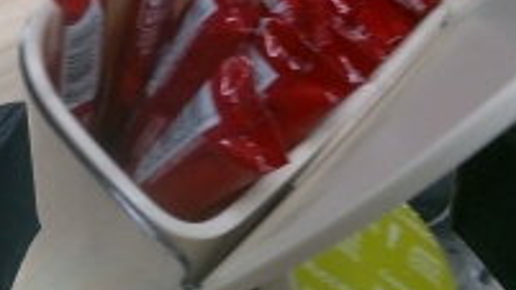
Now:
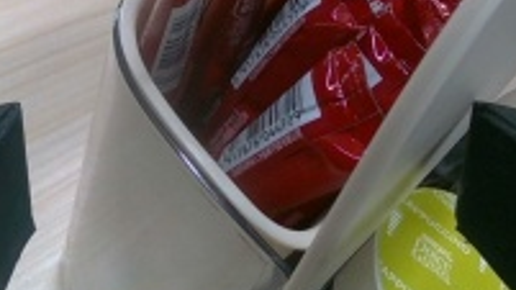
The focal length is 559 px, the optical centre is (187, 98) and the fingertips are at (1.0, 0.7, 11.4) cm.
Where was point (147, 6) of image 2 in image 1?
[48, 25]
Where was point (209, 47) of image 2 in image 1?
[122, 58]
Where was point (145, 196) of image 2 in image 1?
[68, 209]
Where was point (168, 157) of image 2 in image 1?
[81, 173]
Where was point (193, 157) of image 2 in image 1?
[102, 171]
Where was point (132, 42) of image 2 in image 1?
[37, 61]
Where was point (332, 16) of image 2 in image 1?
[226, 22]
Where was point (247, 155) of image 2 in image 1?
[160, 162]
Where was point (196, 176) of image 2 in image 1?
[109, 188]
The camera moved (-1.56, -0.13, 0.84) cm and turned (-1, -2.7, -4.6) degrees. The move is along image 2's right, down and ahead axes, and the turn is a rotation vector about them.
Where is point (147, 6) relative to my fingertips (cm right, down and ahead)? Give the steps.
In image 1: (48, 25)
Lens distortion: small
Corrected for the turn = (48, 25) rotated by (1, 2.7, 4.6) degrees = (82, 6)
Shift in x = 82 - 147 = -65 px
Pixels from centre = 82 - 187 = -105 px
Depth = (focal length * move right - pixels from centre * move ahead) / shift = (559 * (-1.56) - (-105) * 0.84) / (-65) = (-872.04 - (-88.2)) / (-65) = -783.84 / (-65) = 12.1 cm
Right of the camera = (x - centre x) * depth / focal length = (147 - 187) * 12.1 / 559 = -0.9 cm
Down from the camera = (y - centre y) * depth / focal length = (6 - 98) * 12.1 / 559 = -2.0 cm
Offset = (right, down, depth) - fingertips = (-0.9, -2.0, 12.1) - (1.0, 0.7, 11.4) = (-1.9, -2.7, 0.7) cm
Would the fingertips close on that exact spot? no
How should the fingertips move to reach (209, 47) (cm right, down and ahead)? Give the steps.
In image 1: (122, 58)
Lens distortion: small
Corrected for the turn = (122, 58) rotated by (1, 2.7, 4.6) degrees = (152, 44)
Shift in x = 152 - 209 = -57 px
Pixels from centre = 152 - 187 = -35 px
Depth = (focal length * move right - pixels from centre * move ahead) / shift = (559 * (-1.56) - (-35) * 0.84) / (-57) = (-872.04 - (-29.4)) / (-57) = -842.64 / (-57) = 14.8 cm
Right of the camera = (x - centre x) * depth / focal length = (209 - 187) * 14.8 / 559 = 0.6 cm
Down from the camera = (y - centre y) * depth / focal length = (47 - 98) * 14.8 / 559 = -1.4 cm
Offset = (right, down, depth) - fingertips = (0.6, -1.4, 14.8) - (1.0, 0.7, 11.4) = (-0.4, -2.1, 3.4) cm
Would the fingertips close on that exact spot? no
